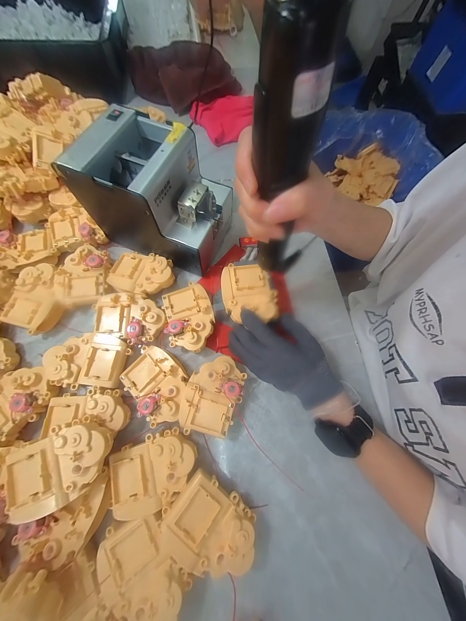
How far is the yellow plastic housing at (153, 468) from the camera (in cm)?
24.3
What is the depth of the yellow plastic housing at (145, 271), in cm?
32.7
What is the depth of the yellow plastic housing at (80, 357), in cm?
28.2
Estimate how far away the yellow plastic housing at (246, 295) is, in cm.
29.0
